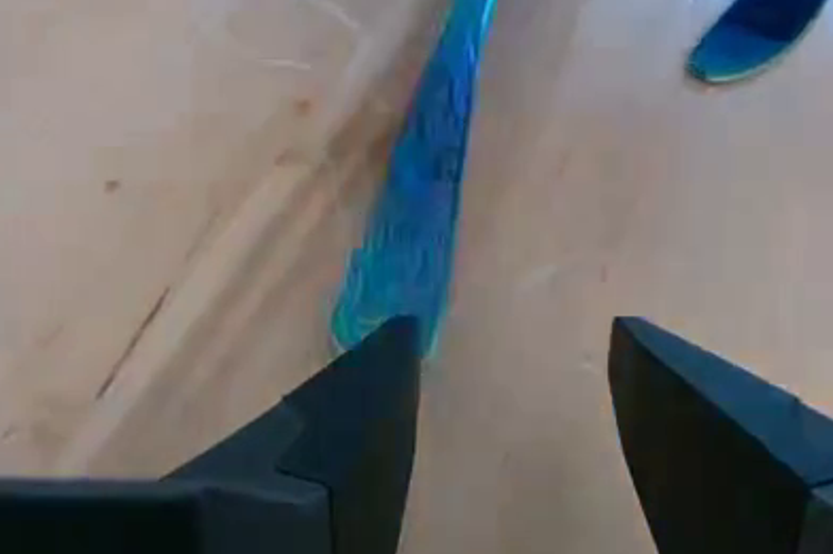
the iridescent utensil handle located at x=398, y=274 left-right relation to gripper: left
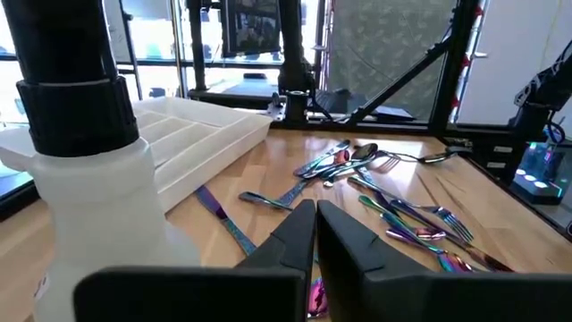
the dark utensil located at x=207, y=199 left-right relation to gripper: left
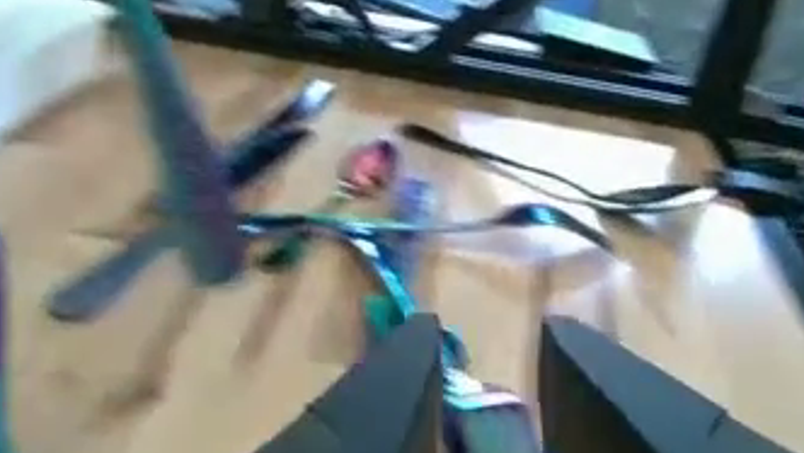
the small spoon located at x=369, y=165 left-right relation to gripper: left
